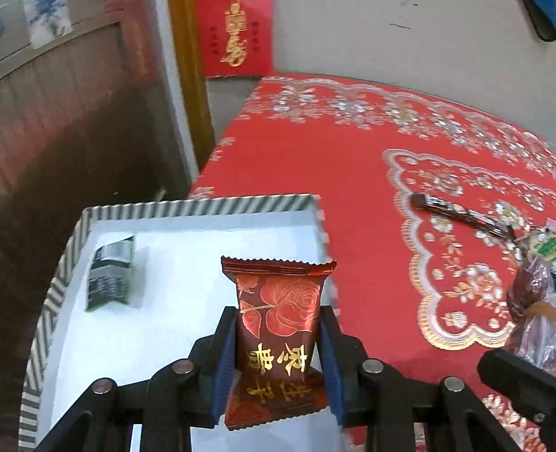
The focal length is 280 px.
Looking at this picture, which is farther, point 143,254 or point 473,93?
point 473,93

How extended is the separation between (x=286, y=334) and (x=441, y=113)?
58.8 cm

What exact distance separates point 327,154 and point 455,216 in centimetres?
17.6

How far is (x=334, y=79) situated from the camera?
56.0 centimetres

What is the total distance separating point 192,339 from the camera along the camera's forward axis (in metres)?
0.184

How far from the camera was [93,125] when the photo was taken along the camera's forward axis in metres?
0.355

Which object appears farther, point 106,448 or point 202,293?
point 202,293

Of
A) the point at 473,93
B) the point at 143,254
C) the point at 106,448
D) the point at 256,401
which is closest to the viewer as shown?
the point at 106,448

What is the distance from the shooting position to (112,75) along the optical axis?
1.205 feet

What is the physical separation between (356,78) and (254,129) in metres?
0.360

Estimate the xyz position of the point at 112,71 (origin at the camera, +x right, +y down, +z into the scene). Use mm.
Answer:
(-284, -274, 363)

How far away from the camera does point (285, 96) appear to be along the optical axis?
47.9cm

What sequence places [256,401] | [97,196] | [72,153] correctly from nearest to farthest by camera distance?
1. [256,401]
2. [72,153]
3. [97,196]

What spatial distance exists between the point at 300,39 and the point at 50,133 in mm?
536

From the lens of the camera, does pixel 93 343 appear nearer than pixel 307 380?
No

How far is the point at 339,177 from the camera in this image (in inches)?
12.33

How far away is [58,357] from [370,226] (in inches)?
12.40

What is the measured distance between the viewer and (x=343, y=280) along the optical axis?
22.4 cm

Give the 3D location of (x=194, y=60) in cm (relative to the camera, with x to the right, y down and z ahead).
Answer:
(-19.6, -39.6, 55.6)

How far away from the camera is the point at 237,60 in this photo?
0.567 m

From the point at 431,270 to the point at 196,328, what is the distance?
21.0cm

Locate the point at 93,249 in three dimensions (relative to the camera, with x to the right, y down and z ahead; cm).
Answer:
(-18.4, 2.1, 23.2)

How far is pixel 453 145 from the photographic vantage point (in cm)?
39.1
